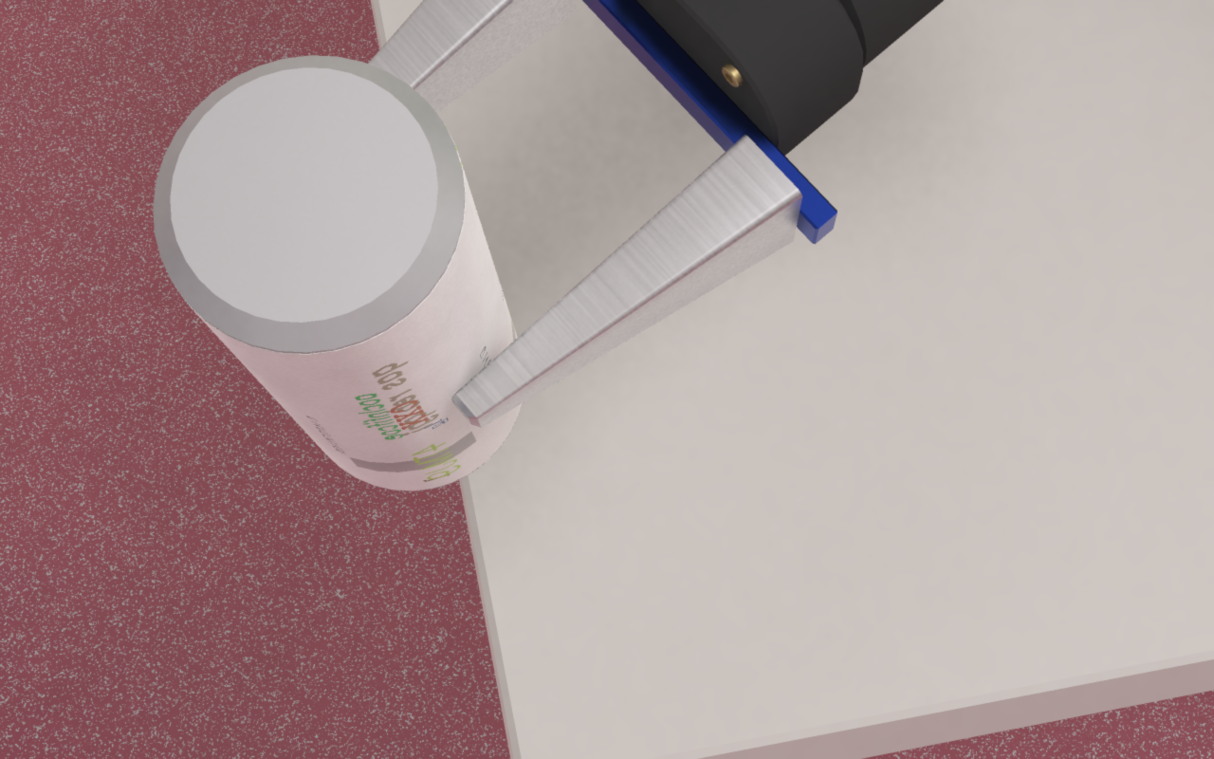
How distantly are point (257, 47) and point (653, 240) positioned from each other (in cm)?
143.7

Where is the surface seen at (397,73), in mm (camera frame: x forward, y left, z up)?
(372, 43, 62)

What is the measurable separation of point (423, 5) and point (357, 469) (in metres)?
0.104

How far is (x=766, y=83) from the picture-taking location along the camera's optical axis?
1.171ft

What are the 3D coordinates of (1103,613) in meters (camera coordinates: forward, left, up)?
(0.533, -0.145, -0.068)

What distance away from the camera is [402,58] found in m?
0.372

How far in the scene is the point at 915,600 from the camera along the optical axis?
0.535 meters

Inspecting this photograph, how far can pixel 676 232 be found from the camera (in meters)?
0.358

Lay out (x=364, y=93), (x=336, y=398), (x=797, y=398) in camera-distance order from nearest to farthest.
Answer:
(x=364, y=93) < (x=336, y=398) < (x=797, y=398)

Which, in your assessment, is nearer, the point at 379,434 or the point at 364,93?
the point at 364,93

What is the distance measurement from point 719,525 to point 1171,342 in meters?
0.162

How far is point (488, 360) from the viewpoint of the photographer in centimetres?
36.9

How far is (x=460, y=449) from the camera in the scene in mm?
400

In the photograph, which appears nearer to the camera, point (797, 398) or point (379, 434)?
point (379, 434)

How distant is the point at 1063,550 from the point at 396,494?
97.2 centimetres

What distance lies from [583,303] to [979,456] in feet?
0.781

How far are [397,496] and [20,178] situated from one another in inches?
18.99

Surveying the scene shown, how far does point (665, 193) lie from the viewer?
0.616 meters

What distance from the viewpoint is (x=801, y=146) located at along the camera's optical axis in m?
0.628

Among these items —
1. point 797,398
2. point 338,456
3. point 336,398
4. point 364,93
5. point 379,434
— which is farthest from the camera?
point 797,398

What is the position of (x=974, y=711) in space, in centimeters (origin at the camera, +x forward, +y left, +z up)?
(52.3, -10.5, -9.5)

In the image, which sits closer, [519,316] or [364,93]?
[364,93]

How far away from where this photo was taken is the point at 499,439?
42.0 centimetres
